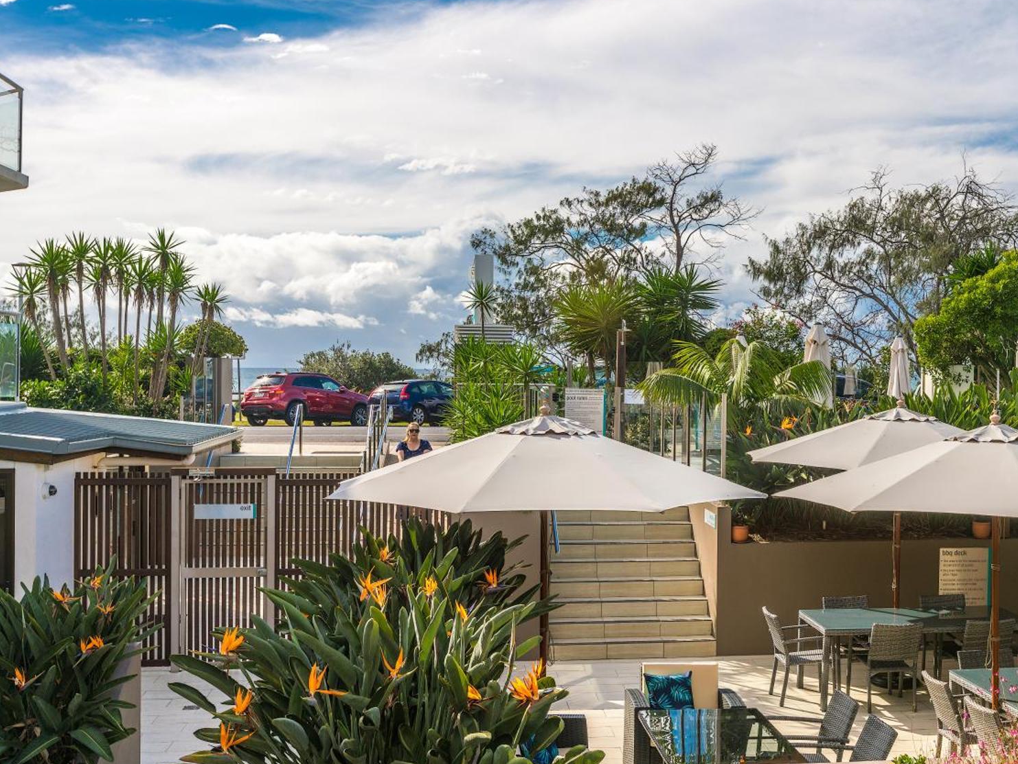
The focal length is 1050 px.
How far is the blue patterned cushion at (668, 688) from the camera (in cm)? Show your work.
Edges: (645, 691), (692, 691)
Physical span ≈ 33.2 cm
Apparent span = 692 − 645 = 47 px
Distance = focal length × physical span ÷ apparent span = 1050 × 33.2 ÷ 47 = 741.7 cm
